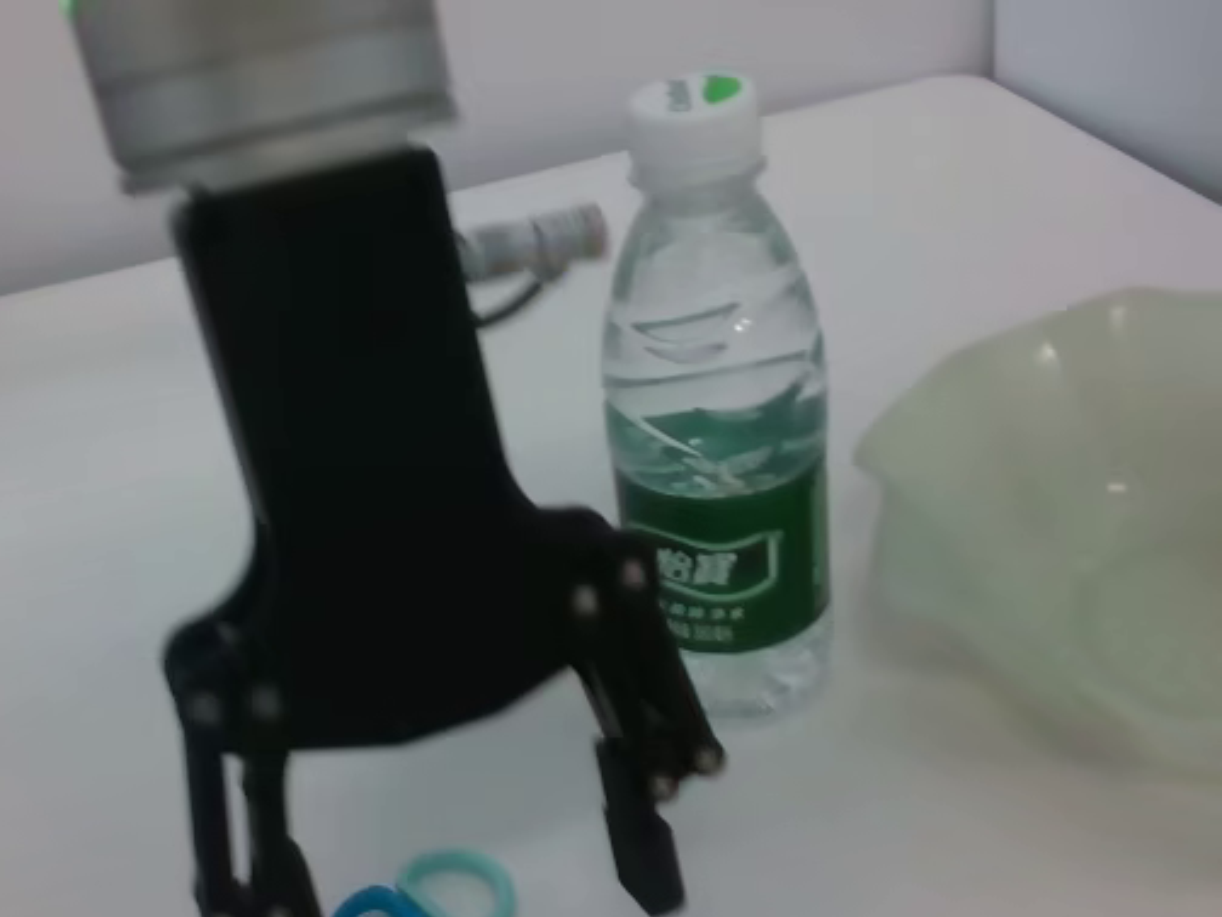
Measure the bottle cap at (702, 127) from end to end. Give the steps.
True span ≈ 3.0 cm
Endpoints: (629, 141), (758, 117)
Apparent span = √((758 − 629)² + (141 − 117)²) = 131 px
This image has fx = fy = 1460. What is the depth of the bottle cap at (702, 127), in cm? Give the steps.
Distance from the camera = focal length × true span / apparent span = 1460 × 3.0 / 131 = 33.4 cm
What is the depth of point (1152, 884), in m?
0.36
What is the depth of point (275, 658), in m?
0.25
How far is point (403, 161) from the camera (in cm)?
22.5
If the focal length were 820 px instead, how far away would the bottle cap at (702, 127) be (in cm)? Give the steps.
Distance from the camera = focal length × true span / apparent span = 820 × 3.0 / 131 = 18.8 cm
